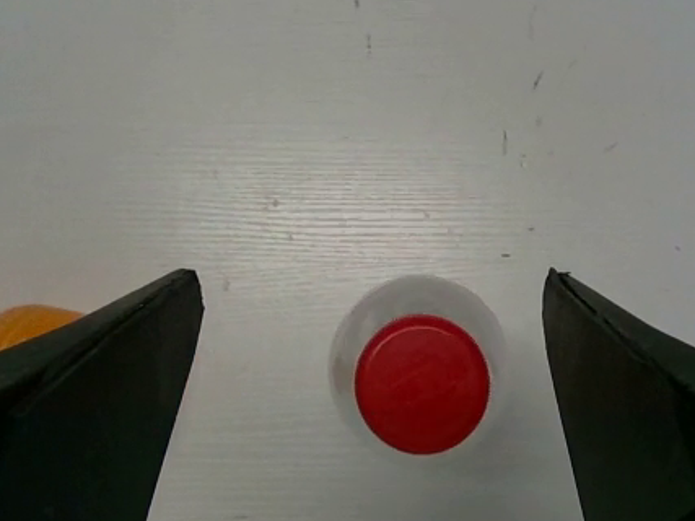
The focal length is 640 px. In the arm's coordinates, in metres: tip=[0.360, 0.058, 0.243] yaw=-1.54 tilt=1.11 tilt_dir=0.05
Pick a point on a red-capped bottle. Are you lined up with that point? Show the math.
Red-capped bottle: pixel (422, 383)
Where the gripper would land, going straight down: (402, 332)
Offset right in the picture ≈ 0.012 m
Offset up in the picture ≈ -0.021 m
Picture right, in the arm's axes = (cos(yaw), sin(yaw)) = (cos(-1.54), sin(-1.54)) = (0.031, -1.000)
Picture up, in the arm's axes = (-sin(yaw), cos(yaw)) = (1.000, 0.031)
Move = offset right * picture right + offset up * picture up = 0.012 * (0.031, -1.000) + (-0.021) * (1.000, 0.031) = (-0.021, -0.013) m
Target = tip + move = (0.360, 0.058) + (-0.021, -0.013) = (0.339, 0.045) m
Distance to move = sqrt((-0.021)^2 + (-0.013)^2) = 0.025 m
Lined up (within 0.02 m)? 0.025 >= 0.02, so no
